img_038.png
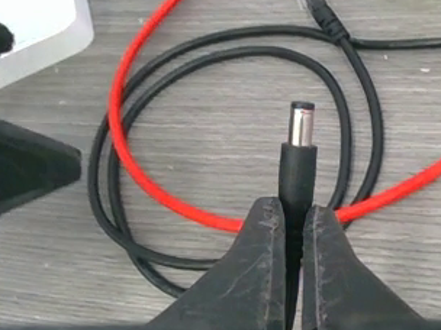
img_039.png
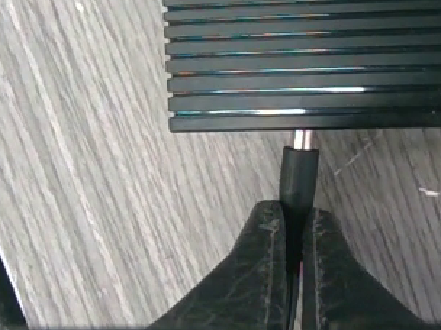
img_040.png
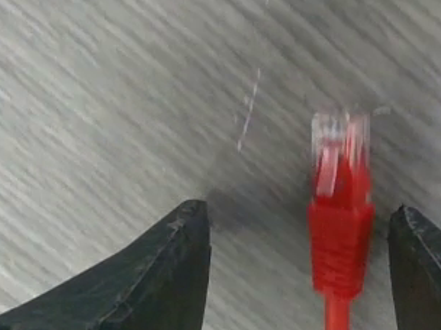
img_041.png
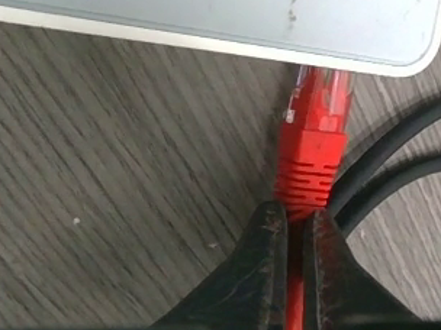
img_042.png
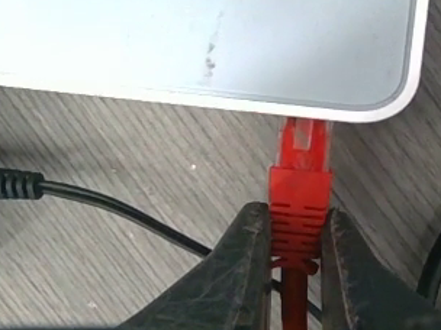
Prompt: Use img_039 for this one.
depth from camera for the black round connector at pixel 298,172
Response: 131 millimeters

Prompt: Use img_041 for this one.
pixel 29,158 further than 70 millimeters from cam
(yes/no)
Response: Yes

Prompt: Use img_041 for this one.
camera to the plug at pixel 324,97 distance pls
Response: 134 millimeters

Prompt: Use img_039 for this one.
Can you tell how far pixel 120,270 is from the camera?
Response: 173 millimeters

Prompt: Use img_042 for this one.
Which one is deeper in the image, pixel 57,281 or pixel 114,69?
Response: Pixel 57,281

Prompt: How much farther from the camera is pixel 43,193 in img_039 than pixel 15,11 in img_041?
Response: 82 millimeters

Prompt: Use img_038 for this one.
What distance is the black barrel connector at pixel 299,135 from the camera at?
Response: 137 millimeters

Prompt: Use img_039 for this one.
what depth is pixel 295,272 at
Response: 100 millimeters

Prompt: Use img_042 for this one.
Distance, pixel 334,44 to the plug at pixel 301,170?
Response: 28 millimeters

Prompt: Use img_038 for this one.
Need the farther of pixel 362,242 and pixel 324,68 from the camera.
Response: Pixel 324,68

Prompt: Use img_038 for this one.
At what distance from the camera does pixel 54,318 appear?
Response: 313 millimeters

